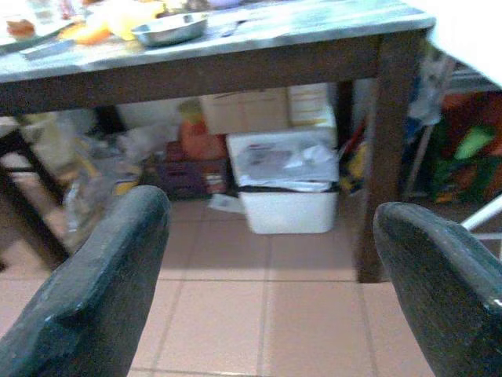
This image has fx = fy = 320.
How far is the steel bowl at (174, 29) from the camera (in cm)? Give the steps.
Real size ≈ 12.9 cm
Opposite edges: (135, 37), (206, 23)
Apparent size = √((206 − 135)² + (37 − 23)²) = 72 px
Depth = focal length × real size / apparent size = 320 × 12.9 / 72 = 57.3 cm
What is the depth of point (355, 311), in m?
0.872
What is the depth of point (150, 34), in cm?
54.8
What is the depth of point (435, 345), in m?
0.073
